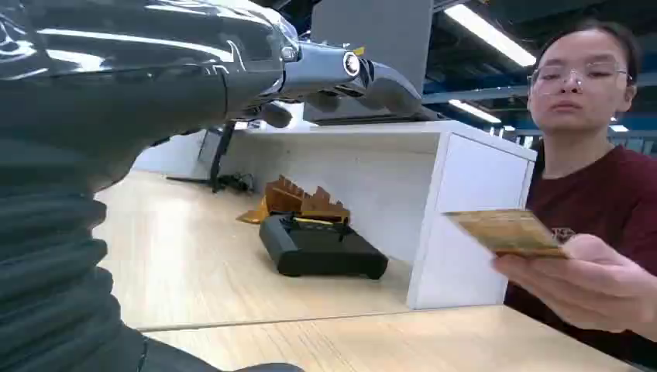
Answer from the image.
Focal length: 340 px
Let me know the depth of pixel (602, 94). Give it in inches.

22 in

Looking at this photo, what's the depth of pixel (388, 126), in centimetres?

54 cm

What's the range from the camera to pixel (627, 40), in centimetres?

56 cm

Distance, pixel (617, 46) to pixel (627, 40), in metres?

0.02 m

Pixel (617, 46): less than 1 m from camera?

yes

